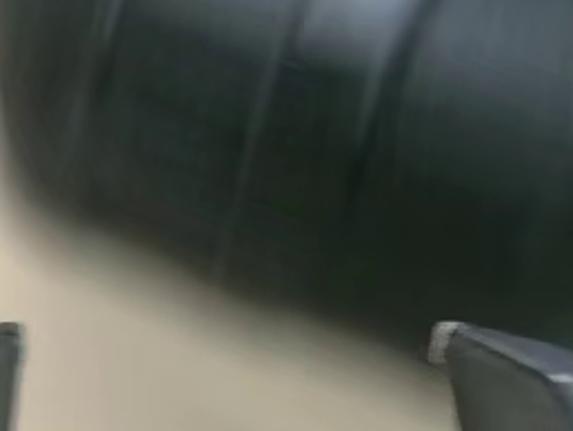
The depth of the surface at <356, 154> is 143mm.
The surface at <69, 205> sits 167mm from the camera.
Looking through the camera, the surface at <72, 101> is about 155mm away.
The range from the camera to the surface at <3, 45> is 161mm.
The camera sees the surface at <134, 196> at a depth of 158mm.
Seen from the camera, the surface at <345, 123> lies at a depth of 143mm.
